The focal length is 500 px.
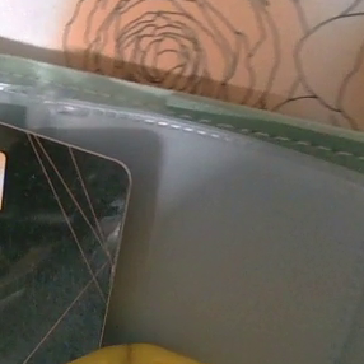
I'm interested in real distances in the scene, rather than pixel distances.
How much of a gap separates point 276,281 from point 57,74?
5.1 centimetres

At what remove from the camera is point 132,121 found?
0.262ft

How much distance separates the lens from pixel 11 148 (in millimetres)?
85

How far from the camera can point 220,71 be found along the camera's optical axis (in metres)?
0.082

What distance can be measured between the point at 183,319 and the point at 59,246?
0.084ft

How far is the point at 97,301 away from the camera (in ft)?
0.293

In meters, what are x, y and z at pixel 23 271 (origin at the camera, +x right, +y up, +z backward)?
(-0.030, -0.017, -0.091)

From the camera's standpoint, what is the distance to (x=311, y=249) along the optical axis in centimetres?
7.9

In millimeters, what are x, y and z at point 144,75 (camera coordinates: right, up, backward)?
(-7, 18, -85)

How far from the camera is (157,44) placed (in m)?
0.083

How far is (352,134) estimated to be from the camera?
78mm

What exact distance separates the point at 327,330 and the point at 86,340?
0.141 ft

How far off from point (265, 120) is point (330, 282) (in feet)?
0.089

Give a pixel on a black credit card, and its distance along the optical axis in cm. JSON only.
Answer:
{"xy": [19, 257], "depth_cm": 9.1}

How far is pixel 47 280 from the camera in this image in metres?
0.091
